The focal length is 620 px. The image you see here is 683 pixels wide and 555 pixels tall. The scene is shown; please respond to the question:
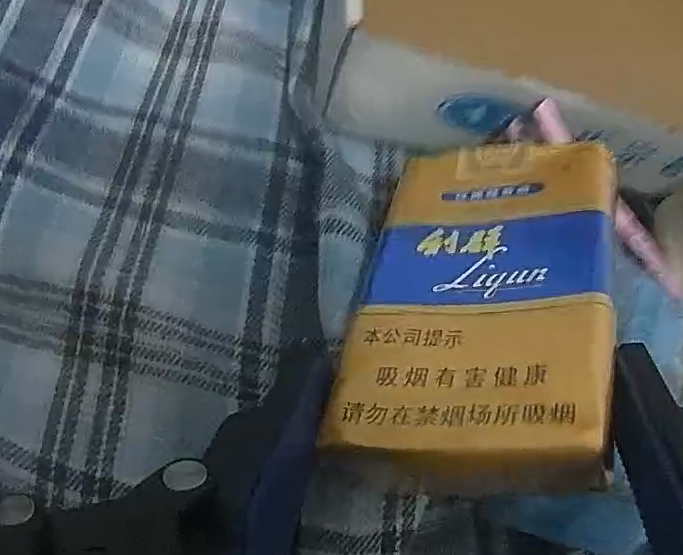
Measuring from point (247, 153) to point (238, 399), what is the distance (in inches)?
2.90

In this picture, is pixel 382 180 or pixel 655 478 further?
pixel 382 180

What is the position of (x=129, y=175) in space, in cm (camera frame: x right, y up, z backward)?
(-6.0, 2.6, -16.3)

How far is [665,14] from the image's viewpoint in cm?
28.1

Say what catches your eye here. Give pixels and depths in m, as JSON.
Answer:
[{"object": "open cardboard box", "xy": [550, 1], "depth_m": 0.252}]

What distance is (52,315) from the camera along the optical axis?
13.7 centimetres

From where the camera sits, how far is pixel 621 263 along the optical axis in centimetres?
15.0

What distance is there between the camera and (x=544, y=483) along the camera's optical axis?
0.10 meters

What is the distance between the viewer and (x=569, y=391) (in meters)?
0.10

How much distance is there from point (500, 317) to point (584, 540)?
0.06 metres

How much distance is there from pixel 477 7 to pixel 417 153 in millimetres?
90

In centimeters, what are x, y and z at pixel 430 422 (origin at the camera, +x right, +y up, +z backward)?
(1.5, -2.5, -10.3)

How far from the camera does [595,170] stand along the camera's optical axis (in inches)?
5.33

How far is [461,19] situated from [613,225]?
0.444 feet

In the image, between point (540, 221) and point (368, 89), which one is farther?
point (368, 89)

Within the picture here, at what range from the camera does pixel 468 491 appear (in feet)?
0.36

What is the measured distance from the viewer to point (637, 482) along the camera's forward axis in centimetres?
8.8

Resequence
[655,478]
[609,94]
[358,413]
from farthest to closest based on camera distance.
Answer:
[609,94] > [358,413] > [655,478]
